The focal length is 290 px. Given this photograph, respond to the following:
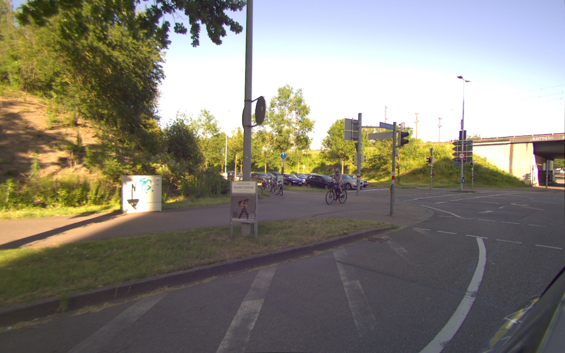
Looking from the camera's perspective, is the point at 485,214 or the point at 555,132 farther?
the point at 555,132

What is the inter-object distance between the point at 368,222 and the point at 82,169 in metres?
11.5

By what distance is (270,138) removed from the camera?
29.3 m

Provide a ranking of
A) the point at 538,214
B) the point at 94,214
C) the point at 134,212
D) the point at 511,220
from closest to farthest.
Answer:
1. the point at 94,214
2. the point at 134,212
3. the point at 511,220
4. the point at 538,214

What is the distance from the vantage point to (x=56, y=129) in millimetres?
13728

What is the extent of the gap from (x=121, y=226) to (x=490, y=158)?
175 ft

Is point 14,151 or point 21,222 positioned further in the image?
point 14,151

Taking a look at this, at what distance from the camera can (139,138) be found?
18015 millimetres

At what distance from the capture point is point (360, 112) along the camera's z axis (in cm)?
2235

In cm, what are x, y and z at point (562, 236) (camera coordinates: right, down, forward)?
(717, 155, 738)

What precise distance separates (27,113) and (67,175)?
676cm

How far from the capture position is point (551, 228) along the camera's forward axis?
28.0ft

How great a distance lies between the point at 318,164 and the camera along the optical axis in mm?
67895

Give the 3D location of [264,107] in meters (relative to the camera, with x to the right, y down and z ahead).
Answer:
(-0.28, -1.32, 6.06)

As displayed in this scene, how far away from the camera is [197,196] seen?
14.3 m

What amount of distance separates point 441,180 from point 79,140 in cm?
4287

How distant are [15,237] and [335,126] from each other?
1814 inches

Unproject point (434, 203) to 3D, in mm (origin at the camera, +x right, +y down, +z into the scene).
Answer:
(8718, 1651, 16391)

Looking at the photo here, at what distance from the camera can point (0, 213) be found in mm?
7562

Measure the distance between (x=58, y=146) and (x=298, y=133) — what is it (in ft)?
71.5

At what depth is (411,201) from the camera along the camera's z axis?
17918mm

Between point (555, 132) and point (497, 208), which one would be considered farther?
point (555, 132)

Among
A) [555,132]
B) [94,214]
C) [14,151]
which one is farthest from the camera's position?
[555,132]
